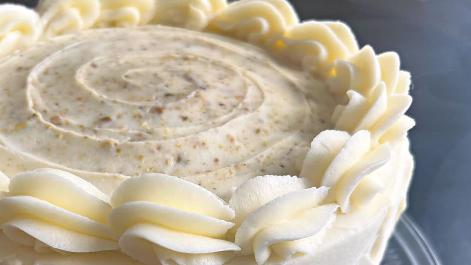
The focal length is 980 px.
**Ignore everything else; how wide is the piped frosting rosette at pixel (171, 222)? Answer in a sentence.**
A gripper closing on the piped frosting rosette at pixel (171, 222) needs an opening of about 1.2 inches.

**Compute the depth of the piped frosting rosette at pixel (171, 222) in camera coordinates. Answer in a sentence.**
The photo places the piped frosting rosette at pixel (171, 222) at a depth of 13.0 inches.

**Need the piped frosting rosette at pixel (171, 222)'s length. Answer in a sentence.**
The object referred to as the piped frosting rosette at pixel (171, 222) is roughly 1.8 inches long.

